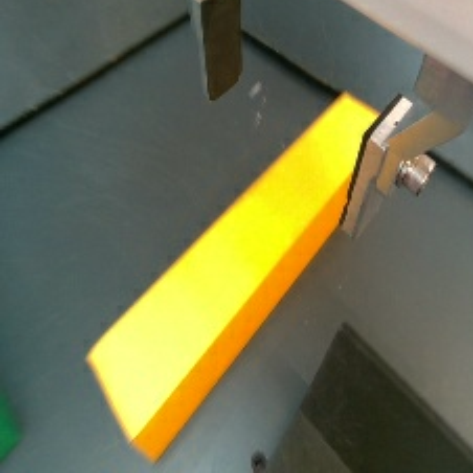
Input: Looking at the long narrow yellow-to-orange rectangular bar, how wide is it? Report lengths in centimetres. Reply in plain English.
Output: Something like 5.1 cm.
